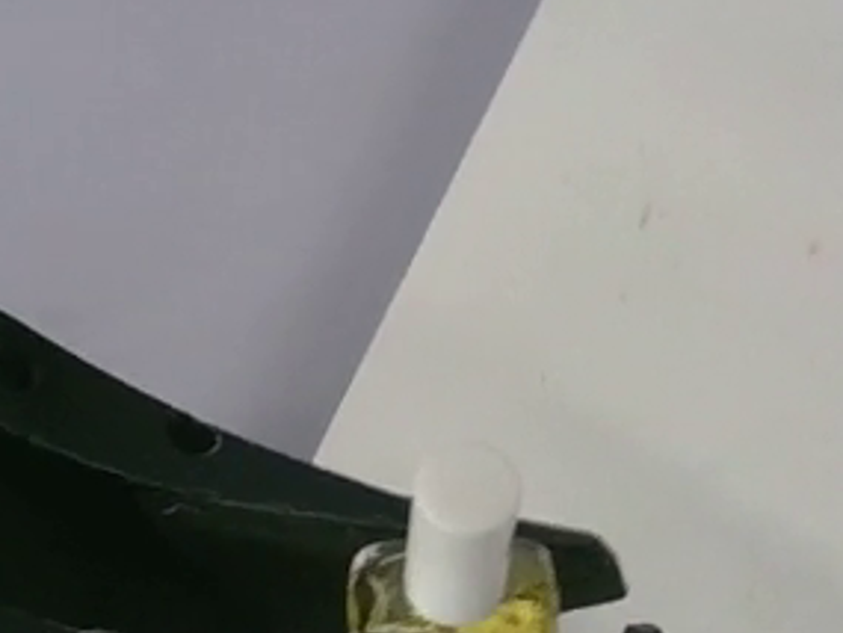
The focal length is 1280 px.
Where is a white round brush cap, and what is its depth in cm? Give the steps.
Position in the image: (465, 492)
Endpoints: (408, 527), (510, 541)
Apparent span = √((510 - 408)² + (541 - 527)²) = 103 px
True span ≈ 1.5 cm
Depth = focal length · true span / apparent span = 1280 · 1.5 / 103 = 18.6 cm
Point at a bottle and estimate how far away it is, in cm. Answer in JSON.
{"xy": [451, 587], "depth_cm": 19.6}
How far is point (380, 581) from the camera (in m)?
0.220
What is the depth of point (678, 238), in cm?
55.2
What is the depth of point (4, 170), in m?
0.629
